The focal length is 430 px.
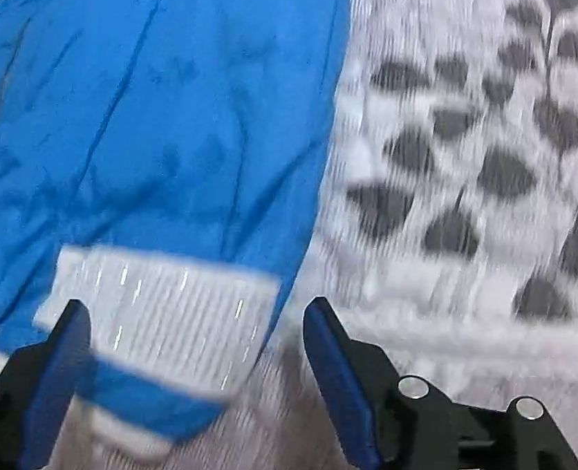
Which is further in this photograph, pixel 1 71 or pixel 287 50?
pixel 1 71

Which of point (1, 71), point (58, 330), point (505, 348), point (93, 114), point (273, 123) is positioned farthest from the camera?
point (1, 71)

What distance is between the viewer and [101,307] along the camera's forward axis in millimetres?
141

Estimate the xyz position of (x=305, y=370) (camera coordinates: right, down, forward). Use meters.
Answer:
(0.007, 0.045, 0.138)

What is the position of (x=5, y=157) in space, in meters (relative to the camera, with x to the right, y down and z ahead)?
(-0.151, -0.040, 0.188)

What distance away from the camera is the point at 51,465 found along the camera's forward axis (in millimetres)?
140

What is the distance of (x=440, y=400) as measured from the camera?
0.08 meters

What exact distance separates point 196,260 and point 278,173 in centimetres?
3.9

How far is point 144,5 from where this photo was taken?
0.648 feet

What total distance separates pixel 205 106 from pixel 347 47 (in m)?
0.07

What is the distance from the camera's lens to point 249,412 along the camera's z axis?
138 mm

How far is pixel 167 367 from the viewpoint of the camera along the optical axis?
0.13 meters

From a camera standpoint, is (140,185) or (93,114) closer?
(140,185)

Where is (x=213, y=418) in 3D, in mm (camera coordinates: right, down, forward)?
(-24, 65, 139)

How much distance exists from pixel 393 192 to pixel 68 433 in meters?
0.16

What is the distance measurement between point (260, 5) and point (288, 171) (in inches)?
3.39

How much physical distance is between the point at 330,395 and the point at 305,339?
0.076 ft

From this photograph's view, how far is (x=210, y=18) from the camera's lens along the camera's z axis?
0.17m

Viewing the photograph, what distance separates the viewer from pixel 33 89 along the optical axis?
0.661ft

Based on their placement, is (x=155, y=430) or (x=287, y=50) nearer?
(x=155, y=430)

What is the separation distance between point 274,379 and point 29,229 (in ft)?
0.41

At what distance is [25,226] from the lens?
0.538ft

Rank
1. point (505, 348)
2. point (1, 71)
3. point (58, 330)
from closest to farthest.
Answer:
point (58, 330), point (505, 348), point (1, 71)
